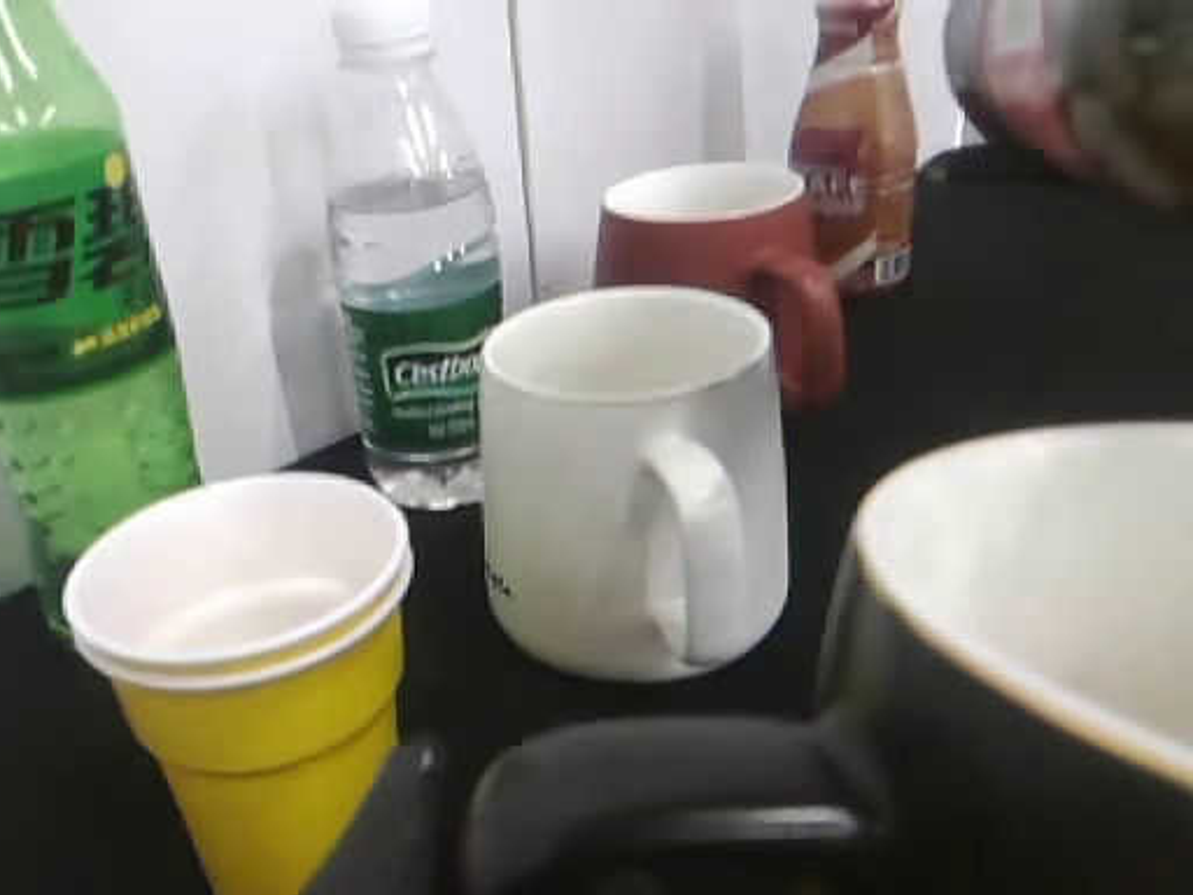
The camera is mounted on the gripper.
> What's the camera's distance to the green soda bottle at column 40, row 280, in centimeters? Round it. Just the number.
27
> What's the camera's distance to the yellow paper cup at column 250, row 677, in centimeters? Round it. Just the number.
20
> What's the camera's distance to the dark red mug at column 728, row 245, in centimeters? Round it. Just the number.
39
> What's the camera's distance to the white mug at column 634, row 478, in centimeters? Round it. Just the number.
27
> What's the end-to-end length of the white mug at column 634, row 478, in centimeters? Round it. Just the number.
11
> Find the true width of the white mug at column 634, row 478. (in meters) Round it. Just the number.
0.08
